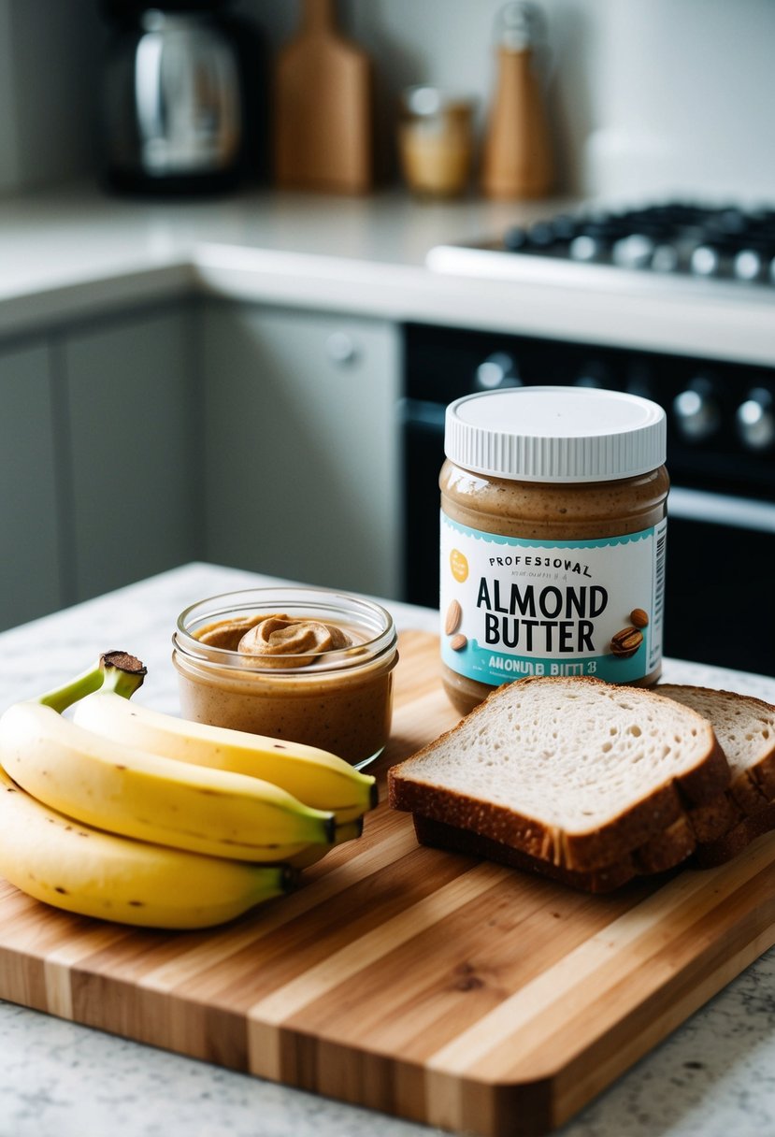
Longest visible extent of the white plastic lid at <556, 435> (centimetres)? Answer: 8.7 cm
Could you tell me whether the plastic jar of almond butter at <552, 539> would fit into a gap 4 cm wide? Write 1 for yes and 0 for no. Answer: 0
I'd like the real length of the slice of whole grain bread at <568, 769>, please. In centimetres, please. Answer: 12.5 cm
